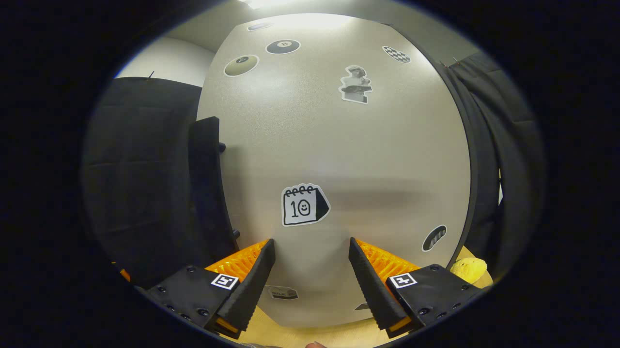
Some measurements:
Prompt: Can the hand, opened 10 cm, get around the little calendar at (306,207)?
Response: Yep

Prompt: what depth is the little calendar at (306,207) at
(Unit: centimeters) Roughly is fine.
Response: Approximately 15 cm

